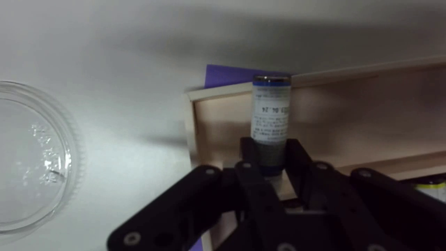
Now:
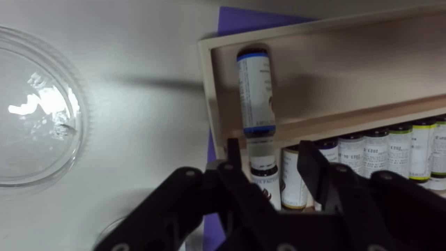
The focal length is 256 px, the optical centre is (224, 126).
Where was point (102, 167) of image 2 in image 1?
[85, 217]
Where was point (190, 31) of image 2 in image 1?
[179, 87]
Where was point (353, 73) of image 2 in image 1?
[343, 127]
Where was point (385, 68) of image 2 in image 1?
[378, 122]
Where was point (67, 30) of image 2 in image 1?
[69, 86]
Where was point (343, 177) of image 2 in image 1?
on the gripper
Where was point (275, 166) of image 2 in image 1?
hidden
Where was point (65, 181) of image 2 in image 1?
[47, 230]
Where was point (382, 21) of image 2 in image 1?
[367, 77]
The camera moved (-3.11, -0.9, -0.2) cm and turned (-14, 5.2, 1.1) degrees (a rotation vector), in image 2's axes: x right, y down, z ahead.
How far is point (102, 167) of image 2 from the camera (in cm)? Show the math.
Same point in image 1: (85, 217)
Lens distortion: small
Corrected for the turn = (85, 217) rotated by (14, -5.2, -1.1) degrees = (64, 157)
Shift in x = 64 - 102 = -38 px
Pixels from centre = 64 - 224 = -160 px
Depth = (focal length · move right - pixels from centre · move ahead) / shift = (256 · (-3.11) - (-160) · (-0.2)) / (-38) = (-796.16 - 32) / (-38) = -828.16 / (-38) = 21.8 cm
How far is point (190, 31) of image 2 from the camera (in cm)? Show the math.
Same point in image 1: (179, 87)
Lens distortion: small
Corrected for the turn = (179, 87) rotated by (14, -5.2, -1.1) degrees = (149, 19)
Shift in x = 149 - 190 = -41 px
Pixels from centre = 149 - 224 = -75 px
Depth = (focal length · move right - pixels from centre · move ahead) / shift = (256 · (-3.11) - (-75) · (-0.2)) / (-41) = (-796.16 - 15) / (-41) = -811.16 / (-41) = 19.8 cm
